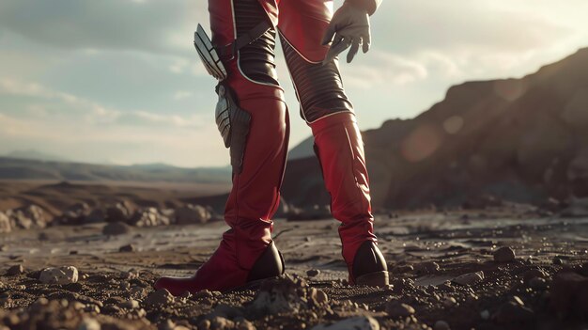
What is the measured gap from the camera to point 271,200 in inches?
70.7

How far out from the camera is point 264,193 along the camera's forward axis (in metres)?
1.77

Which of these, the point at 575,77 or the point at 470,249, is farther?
the point at 575,77

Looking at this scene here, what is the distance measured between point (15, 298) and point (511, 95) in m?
12.1

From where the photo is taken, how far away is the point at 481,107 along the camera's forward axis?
12766mm

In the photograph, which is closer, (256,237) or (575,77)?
(256,237)

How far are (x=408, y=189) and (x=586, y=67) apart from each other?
454cm

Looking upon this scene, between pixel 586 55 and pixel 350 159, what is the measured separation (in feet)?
38.8

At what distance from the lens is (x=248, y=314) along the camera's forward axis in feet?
3.81

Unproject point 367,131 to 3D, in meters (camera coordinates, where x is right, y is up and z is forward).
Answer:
(2.10, 0.96, 15.27)

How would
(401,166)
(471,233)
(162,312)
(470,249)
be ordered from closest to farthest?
(162,312) → (470,249) → (471,233) → (401,166)

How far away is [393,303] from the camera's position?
1.17 m

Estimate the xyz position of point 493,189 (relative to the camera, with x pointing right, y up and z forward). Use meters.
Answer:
(3.86, -0.47, 10.37)

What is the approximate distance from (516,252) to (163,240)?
13.1ft

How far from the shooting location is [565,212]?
5.77 metres

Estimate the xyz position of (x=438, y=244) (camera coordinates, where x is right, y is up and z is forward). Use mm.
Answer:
(986, -546, 3668)

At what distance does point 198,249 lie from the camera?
4.45m

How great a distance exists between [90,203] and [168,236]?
640 centimetres

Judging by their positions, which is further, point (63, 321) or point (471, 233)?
point (471, 233)

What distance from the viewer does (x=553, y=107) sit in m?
11.1

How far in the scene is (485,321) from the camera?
1.11 m

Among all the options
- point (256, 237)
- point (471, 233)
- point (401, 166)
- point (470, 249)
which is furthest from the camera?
point (401, 166)

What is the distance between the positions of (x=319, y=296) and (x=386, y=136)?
518 inches
